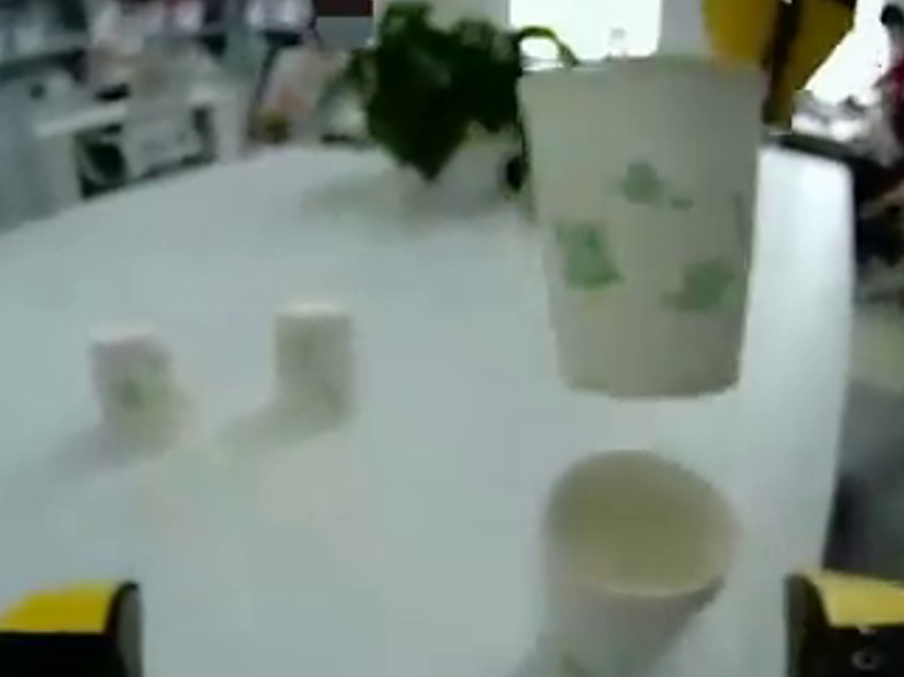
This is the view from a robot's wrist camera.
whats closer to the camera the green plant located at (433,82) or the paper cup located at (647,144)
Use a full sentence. Weighing the green plant located at (433,82) against the paper cup located at (647,144) for camera distance, the nearer is the paper cup.
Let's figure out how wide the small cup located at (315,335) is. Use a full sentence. The small cup located at (315,335) is roughly 2 inches across.
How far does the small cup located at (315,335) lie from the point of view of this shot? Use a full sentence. The scene depth at the small cup located at (315,335) is 15 inches.
